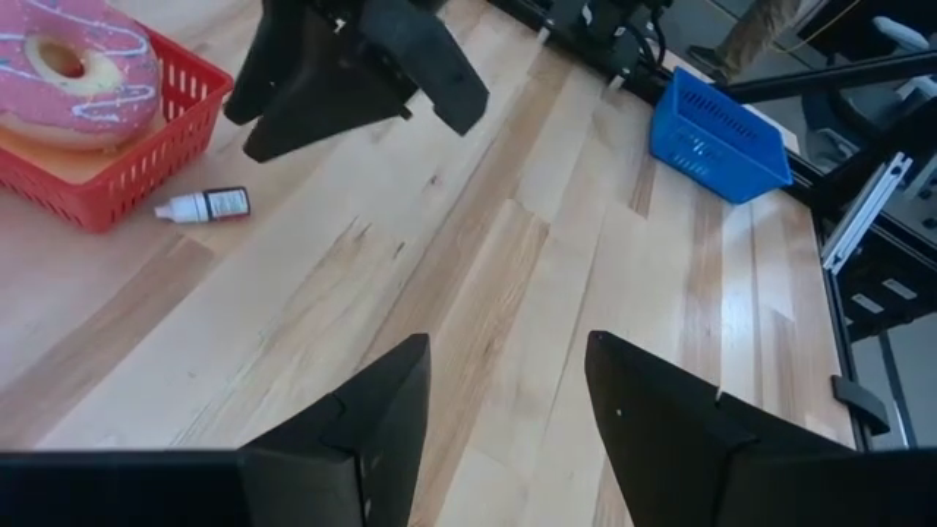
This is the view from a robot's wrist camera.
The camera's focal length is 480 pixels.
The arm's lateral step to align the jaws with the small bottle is 15.9 cm left.
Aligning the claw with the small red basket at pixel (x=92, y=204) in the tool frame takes 19.7 cm left and 0.6 cm up.
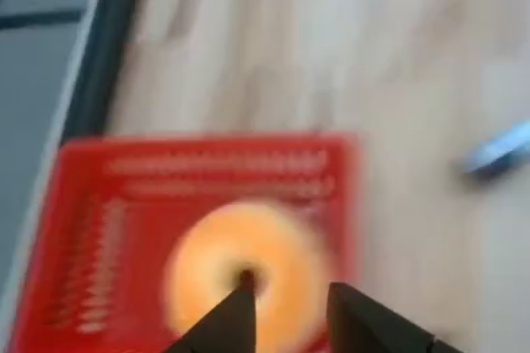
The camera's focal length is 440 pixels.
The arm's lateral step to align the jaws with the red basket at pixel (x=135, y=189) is 7.5 cm left.
